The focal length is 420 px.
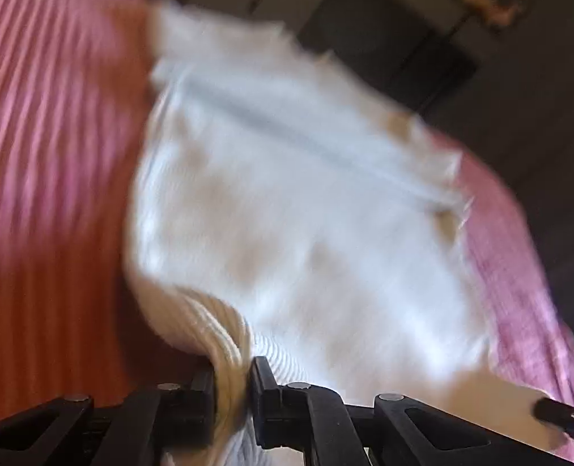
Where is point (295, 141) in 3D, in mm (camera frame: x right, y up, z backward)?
(9, 89, -411)

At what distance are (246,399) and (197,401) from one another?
30 mm

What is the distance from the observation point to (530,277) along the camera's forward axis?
60.5 centimetres

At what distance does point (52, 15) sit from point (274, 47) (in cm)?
27.3

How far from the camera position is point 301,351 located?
0.907ft

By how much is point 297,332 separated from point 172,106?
205mm

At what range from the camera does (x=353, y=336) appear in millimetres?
312

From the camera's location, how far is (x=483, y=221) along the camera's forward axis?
573 mm

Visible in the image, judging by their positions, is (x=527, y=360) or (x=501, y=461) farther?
(x=527, y=360)

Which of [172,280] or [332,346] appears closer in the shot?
[172,280]

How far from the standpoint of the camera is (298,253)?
0.324m

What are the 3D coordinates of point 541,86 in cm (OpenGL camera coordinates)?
(95.4, 55.0, -130.0)

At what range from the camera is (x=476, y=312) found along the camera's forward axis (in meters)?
0.440

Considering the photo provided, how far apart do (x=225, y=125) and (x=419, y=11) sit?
134.0cm

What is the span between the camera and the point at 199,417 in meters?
0.097

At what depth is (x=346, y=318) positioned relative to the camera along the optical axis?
1.041 ft

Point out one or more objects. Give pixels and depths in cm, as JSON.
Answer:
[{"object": "white ribbed garment", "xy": [312, 243], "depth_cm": 34.0}]

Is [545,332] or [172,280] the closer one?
[172,280]
